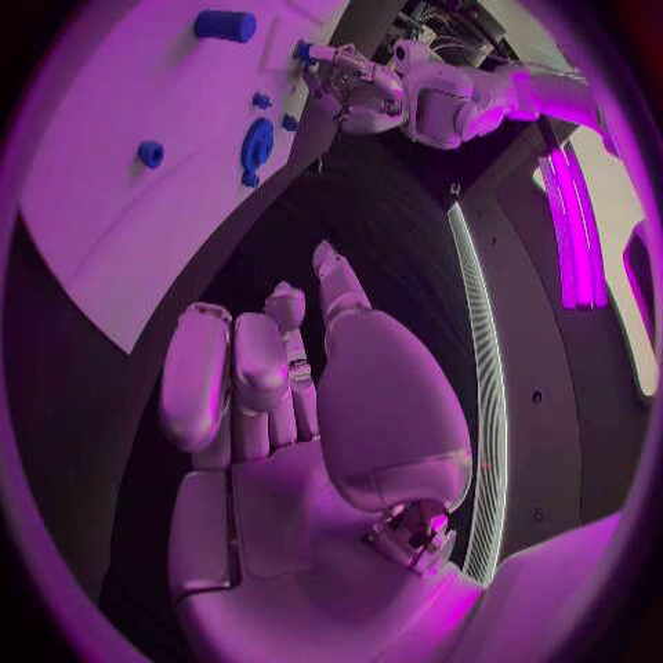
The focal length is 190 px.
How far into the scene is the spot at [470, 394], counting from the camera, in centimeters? 104.4 centimeters
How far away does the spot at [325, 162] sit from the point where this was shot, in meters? 1.260 meters
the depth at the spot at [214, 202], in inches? 7.2 inches
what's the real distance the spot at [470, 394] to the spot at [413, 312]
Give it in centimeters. 65.8 centimeters
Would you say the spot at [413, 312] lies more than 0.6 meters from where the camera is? yes
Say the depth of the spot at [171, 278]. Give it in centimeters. 16.6 centimeters
